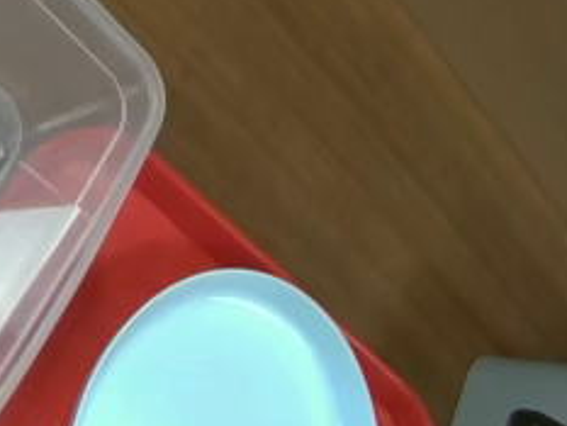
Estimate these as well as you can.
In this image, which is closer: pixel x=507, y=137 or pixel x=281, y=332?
pixel x=281, y=332
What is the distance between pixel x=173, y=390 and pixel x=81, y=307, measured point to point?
6.1 cm
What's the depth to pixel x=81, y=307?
33.7 cm
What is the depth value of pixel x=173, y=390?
36.5 cm
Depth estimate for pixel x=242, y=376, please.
39.6 cm
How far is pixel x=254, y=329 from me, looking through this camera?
40.2 cm
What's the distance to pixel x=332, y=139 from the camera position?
47.6 cm
